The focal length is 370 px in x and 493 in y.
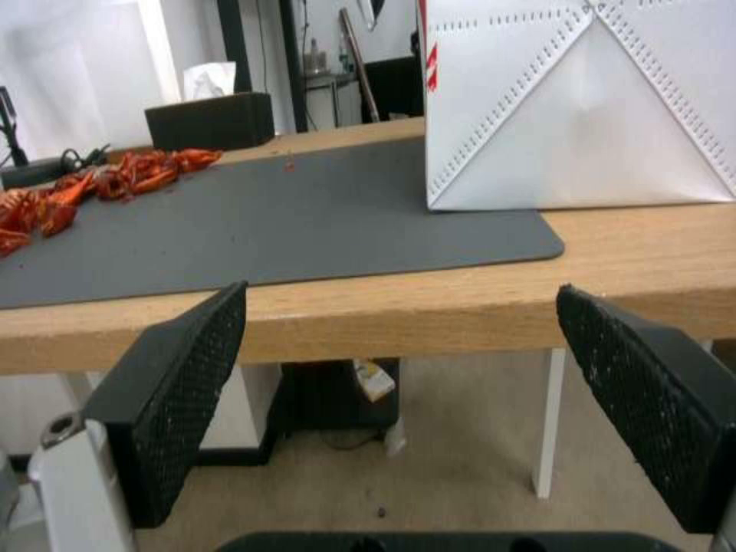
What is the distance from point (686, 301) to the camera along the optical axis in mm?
159

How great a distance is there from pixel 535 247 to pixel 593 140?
0.072 metres

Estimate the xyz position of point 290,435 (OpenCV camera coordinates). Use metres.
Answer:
(-0.267, 0.404, 1.269)

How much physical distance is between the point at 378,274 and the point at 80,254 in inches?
10.92

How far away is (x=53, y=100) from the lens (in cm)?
85.5

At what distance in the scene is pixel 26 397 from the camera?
4.061ft

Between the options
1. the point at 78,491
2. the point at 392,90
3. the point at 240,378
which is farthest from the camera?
the point at 392,90

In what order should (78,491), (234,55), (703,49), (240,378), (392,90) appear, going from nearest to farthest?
(78,491), (703,49), (234,55), (240,378), (392,90)

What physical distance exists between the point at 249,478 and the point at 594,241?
1.178 m

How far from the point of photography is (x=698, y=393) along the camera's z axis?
7.1 cm

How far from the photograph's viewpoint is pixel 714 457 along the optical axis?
0.067 meters

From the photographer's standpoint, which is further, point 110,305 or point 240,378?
point 240,378

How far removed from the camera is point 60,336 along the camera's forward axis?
211mm

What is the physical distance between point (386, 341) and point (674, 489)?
0.397ft

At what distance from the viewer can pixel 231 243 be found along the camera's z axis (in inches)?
11.57

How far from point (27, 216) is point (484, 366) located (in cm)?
134.7

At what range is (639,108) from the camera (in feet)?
0.724

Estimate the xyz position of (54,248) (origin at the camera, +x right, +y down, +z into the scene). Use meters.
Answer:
(-0.297, -0.021, 0.348)

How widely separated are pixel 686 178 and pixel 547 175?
0.257ft

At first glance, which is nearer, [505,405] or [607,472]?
[607,472]

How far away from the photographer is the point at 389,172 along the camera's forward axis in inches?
16.42

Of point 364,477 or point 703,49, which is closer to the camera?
point 703,49

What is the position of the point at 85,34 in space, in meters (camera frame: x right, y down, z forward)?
(-0.608, -0.392, 0.791)
